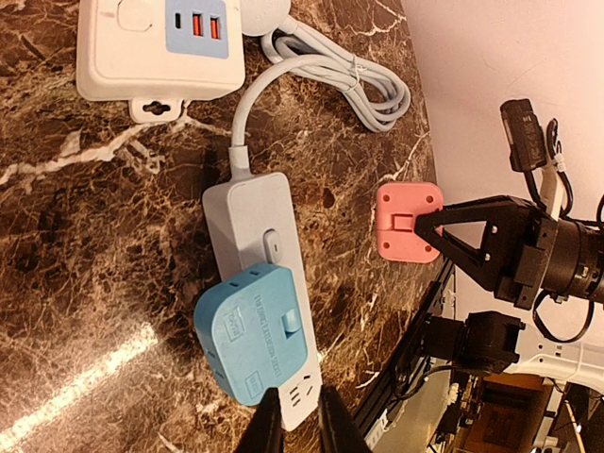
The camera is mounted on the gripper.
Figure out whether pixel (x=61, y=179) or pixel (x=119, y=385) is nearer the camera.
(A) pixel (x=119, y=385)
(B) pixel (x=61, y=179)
B
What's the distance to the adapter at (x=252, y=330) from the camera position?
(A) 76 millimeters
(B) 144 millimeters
B
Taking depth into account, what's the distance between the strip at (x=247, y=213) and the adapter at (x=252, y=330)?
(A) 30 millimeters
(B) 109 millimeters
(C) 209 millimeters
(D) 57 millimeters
D
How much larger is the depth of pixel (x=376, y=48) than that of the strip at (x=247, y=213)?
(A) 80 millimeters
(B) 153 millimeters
B
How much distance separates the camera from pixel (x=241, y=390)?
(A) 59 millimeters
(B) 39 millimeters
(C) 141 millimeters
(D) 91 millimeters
C
